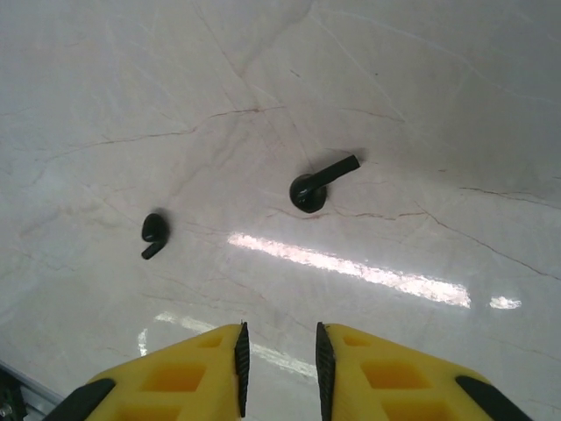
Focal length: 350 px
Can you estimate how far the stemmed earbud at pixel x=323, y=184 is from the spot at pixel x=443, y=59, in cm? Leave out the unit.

6.0

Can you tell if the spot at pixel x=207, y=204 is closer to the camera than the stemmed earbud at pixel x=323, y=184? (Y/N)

N

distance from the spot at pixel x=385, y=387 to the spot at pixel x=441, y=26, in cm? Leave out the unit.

11.2

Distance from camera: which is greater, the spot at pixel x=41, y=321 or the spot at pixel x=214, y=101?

spot at pixel x=41, y=321

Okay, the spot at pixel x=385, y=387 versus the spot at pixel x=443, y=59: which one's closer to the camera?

spot at pixel x=385, y=387

